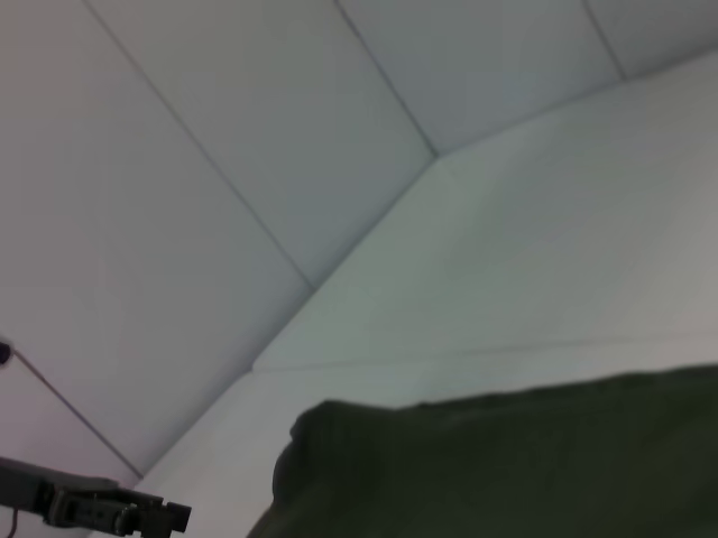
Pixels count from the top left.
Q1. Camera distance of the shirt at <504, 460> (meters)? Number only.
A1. 0.483

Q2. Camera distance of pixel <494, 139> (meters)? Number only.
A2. 1.198

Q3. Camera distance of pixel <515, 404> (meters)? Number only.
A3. 0.527

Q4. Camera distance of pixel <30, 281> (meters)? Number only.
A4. 0.874

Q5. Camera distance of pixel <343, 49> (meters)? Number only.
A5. 1.228

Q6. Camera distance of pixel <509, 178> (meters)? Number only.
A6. 0.984

